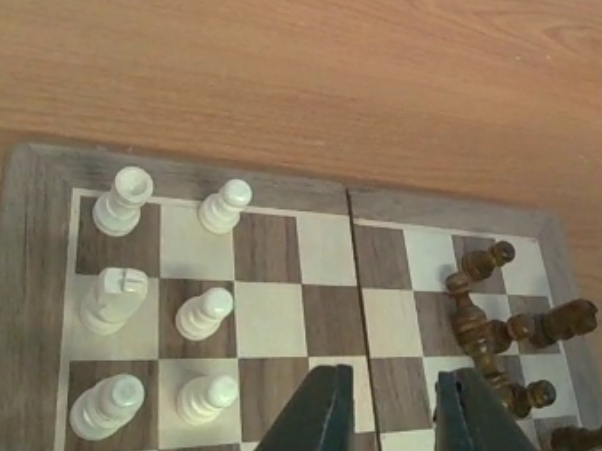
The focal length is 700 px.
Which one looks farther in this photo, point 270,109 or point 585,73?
point 585,73

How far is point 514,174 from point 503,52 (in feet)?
0.334

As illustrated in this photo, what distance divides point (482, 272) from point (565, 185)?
0.482 ft

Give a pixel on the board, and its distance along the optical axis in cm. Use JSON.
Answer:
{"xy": [297, 247], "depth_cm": 30.6}

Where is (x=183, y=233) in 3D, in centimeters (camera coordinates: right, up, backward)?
(-4.6, -0.3, -28.6)

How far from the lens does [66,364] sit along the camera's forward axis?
25.0 centimetres

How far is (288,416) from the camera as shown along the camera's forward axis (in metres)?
0.079

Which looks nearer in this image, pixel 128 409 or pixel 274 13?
pixel 128 409

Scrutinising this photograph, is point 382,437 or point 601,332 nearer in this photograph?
point 382,437

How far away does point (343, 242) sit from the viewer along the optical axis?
1.042ft

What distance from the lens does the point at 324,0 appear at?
16.09 inches

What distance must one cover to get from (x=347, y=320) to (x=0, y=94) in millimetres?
173

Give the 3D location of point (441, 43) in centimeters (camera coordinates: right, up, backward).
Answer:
(9.3, 12.0, -44.5)

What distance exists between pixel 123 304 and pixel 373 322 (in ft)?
0.377

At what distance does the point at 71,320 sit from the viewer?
256mm

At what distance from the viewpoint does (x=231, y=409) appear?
0.878 feet

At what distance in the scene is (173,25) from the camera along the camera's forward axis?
0.352 meters

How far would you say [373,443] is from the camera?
0.287 m
